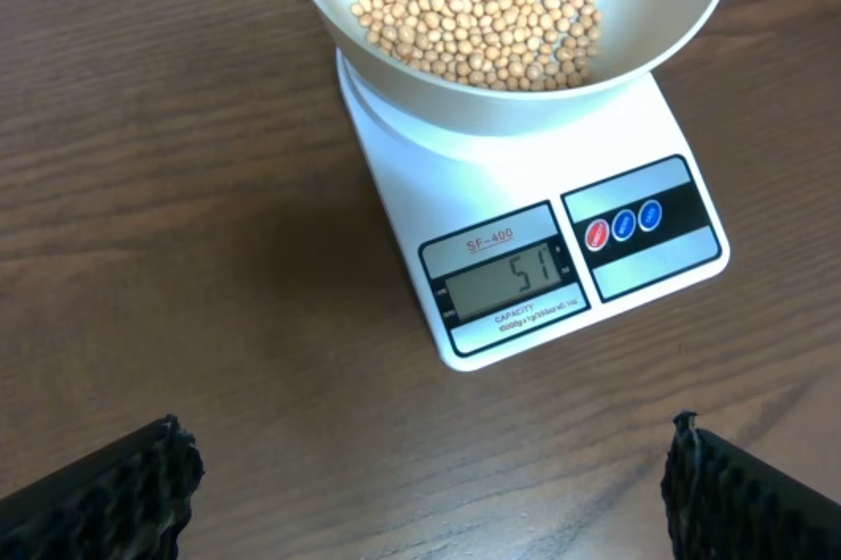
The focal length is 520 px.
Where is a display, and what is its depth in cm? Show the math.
Pixel: (514, 276)
Opposite edges: (453, 300), (552, 262)
Size in the image = sqrt((552 - 453)^2 + (300 - 262)^2) = 106 px
Real size ≈ 5.0 cm
Depth = focal length * real size / size in the image = 520 * 5.0 / 106 = 24.5 cm
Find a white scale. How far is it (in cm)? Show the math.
Pixel: (556, 224)
Opposite edges: (391, 218), (669, 111)
Size in the image = sqrt((669 - 391)^2 + (218 - 111)^2) = 298 px
Real size ≈ 15.0 cm
Depth = focal length * real size / size in the image = 520 * 15.0 / 298 = 26.2 cm
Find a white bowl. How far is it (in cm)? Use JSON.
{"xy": [656, 18], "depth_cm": 21.3}
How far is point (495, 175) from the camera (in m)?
0.25
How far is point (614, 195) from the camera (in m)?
0.25
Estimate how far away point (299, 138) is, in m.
0.27
